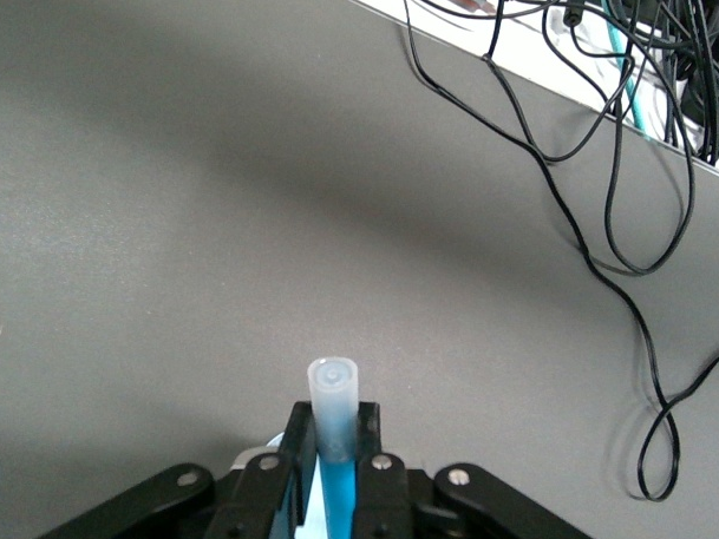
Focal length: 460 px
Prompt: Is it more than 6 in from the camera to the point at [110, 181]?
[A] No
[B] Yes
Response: [B]

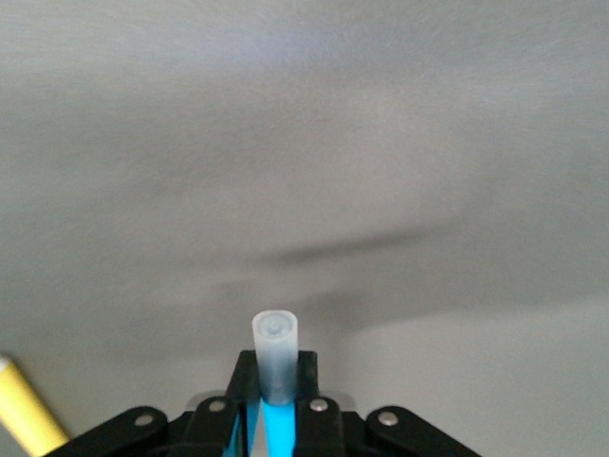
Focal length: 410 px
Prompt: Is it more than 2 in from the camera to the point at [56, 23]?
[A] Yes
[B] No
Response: [A]

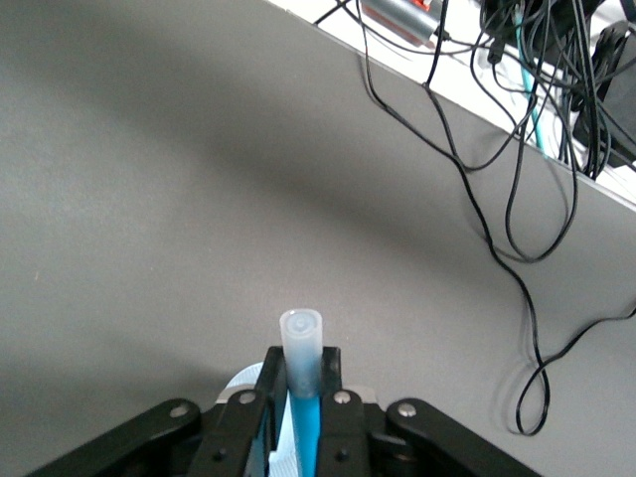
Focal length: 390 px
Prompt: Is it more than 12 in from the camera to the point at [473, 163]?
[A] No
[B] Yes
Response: [B]

